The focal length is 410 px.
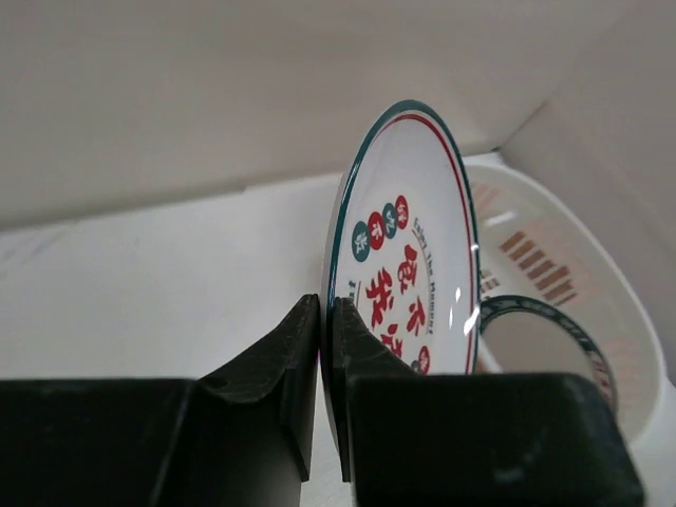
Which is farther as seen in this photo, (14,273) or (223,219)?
(223,219)

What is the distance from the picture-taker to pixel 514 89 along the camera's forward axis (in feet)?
2.526

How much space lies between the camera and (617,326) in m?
0.587

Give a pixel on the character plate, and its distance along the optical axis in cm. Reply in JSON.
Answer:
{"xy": [407, 276], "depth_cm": 22.9}

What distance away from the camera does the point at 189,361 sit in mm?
470

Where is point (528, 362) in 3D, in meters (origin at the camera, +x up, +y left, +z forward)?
(-0.126, -0.228, 0.500)

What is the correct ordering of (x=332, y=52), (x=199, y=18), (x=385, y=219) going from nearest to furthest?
1. (x=385, y=219)
2. (x=199, y=18)
3. (x=332, y=52)

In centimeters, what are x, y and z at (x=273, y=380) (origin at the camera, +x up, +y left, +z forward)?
(-2.2, 1.2, 7.4)

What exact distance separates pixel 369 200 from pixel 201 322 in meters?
0.371

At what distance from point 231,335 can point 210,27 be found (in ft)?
1.092

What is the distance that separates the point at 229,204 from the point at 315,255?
0.474ft

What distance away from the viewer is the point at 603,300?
0.607 m

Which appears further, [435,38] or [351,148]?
[351,148]

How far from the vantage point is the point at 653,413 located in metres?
0.475

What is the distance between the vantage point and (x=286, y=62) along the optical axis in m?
0.464

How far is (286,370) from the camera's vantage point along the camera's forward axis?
8.0 centimetres

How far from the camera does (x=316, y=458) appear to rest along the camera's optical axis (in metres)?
0.468

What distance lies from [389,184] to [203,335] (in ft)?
1.203
